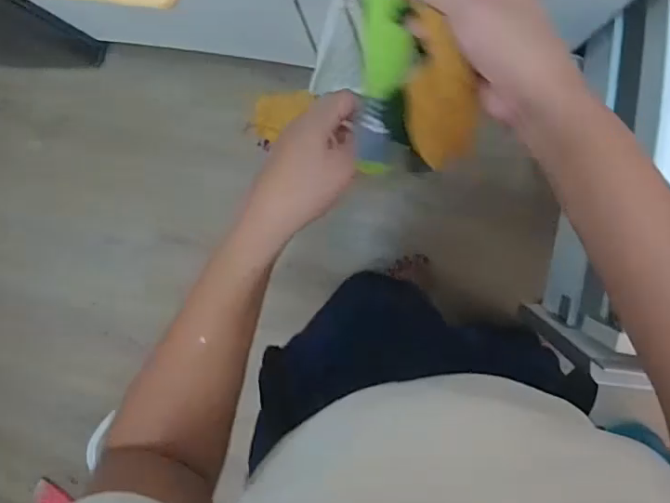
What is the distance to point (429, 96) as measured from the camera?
31.9cm

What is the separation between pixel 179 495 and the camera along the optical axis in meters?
0.360

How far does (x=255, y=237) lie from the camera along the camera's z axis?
373 mm

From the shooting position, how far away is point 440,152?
34.0 cm

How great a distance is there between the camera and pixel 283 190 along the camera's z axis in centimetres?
37.3

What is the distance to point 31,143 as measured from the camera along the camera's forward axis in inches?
48.22

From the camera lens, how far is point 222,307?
14.66 inches

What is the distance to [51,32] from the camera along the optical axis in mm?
1177
